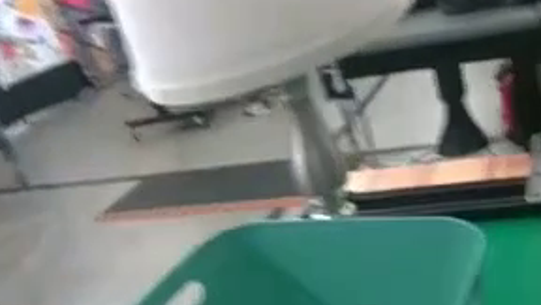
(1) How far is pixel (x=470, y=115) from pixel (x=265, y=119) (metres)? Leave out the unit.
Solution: 1.806
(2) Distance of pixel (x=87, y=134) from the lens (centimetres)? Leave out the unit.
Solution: 524.8
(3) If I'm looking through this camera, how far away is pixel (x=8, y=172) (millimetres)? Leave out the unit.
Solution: 4743
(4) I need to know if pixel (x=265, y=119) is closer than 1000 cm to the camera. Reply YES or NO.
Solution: YES
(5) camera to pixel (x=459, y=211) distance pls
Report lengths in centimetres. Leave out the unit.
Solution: 70.2
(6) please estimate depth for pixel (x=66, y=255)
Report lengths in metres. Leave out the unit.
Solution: 3.287
